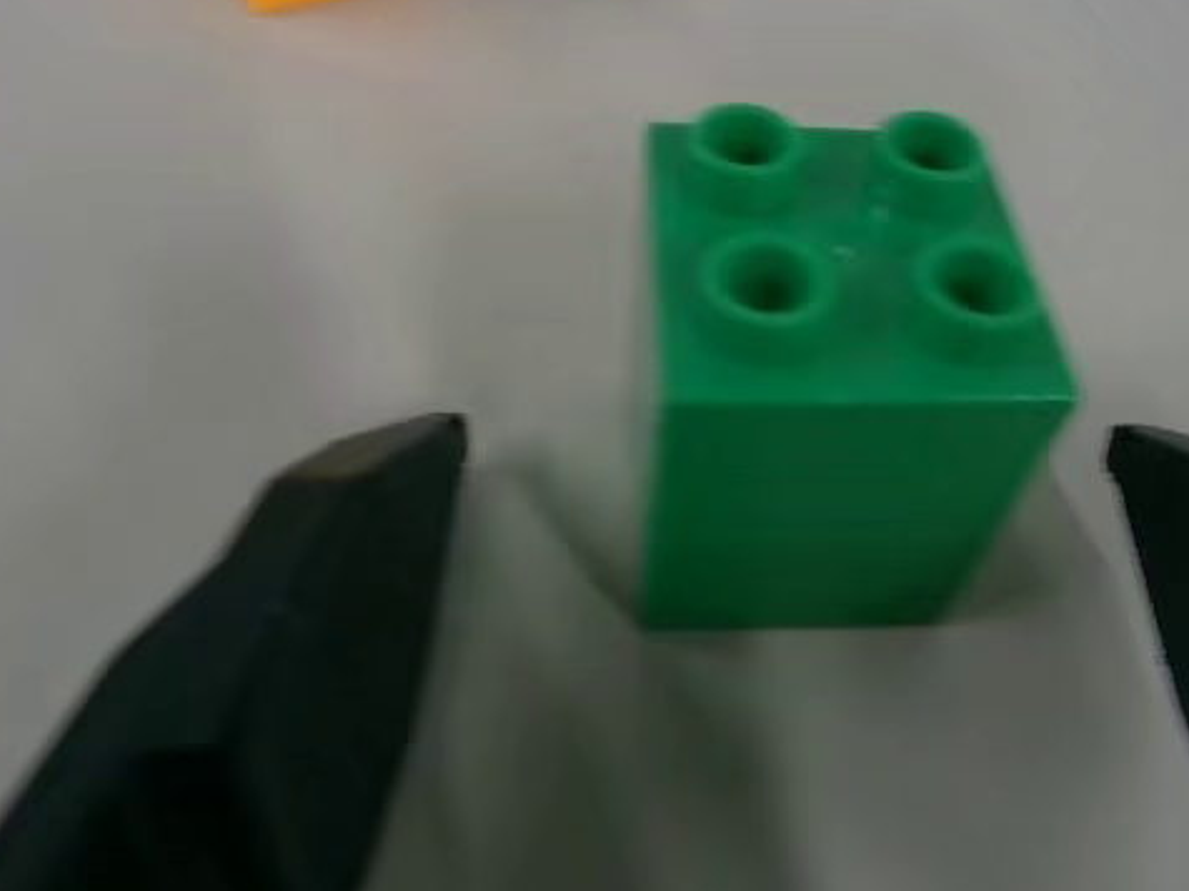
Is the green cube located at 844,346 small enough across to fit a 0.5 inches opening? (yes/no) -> no
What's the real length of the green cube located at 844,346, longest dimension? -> 1.9 inches
